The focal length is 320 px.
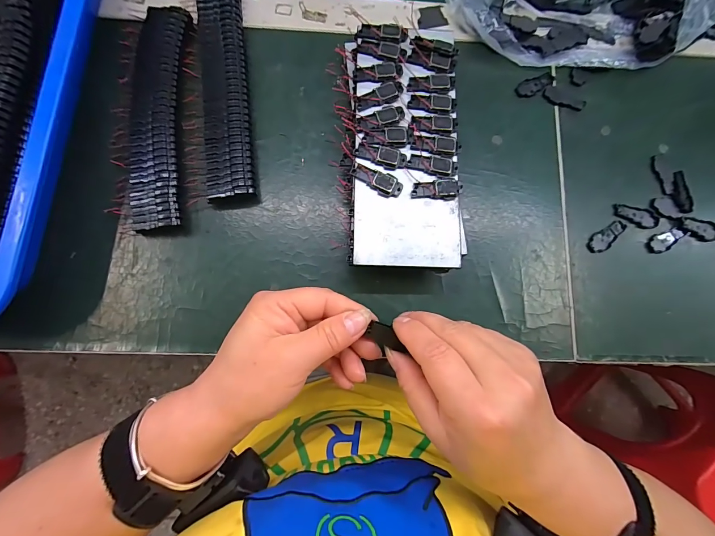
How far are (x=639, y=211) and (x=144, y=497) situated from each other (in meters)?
0.435

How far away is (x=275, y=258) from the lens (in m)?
0.267

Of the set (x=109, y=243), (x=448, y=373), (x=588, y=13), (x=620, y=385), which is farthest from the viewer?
(x=620, y=385)

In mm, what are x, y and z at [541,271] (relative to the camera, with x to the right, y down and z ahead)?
(156, 3, 273)

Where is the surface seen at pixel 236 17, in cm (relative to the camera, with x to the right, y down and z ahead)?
(-10.6, -22.0, 28.3)

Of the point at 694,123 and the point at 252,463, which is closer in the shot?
the point at 252,463

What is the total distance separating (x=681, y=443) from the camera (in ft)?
2.238

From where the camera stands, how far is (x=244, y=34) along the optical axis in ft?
0.971

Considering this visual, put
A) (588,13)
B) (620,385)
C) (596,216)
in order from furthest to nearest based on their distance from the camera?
(620,385) > (588,13) > (596,216)

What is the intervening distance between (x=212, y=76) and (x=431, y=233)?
22.9 centimetres

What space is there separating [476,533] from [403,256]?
0.593 ft

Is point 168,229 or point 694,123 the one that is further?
point 694,123

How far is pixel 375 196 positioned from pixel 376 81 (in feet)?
0.307

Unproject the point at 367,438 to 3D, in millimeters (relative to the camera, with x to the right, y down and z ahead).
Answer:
(9, 153, 289)

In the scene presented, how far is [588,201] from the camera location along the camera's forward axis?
0.291m

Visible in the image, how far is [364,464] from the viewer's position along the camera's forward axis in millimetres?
251

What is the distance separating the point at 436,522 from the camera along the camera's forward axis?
8.09 inches

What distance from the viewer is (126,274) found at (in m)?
0.255

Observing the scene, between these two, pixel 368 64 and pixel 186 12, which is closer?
pixel 368 64

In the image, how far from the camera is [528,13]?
0.310 meters

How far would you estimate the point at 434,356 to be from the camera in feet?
0.579

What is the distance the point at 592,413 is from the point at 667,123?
1.026 m

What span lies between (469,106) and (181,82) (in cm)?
25.9
